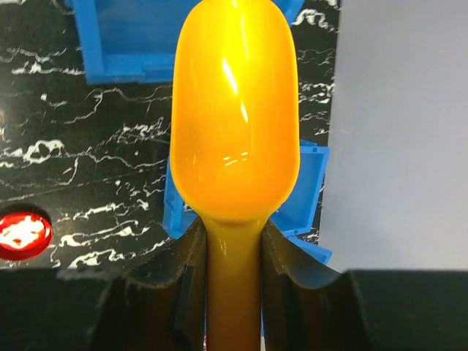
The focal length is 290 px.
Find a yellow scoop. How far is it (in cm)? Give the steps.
Pixel: (235, 137)
Opposite edges: (172, 175), (296, 175)
Size in pixels = 296 - 172 = 124 px
Actual size: about 5.3 cm
Depth = focal length * actual size / size in pixels = 290 * 5.3 / 124 = 12.4 cm
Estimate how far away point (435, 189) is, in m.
0.472
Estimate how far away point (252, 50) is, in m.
0.116
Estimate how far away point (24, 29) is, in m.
0.297
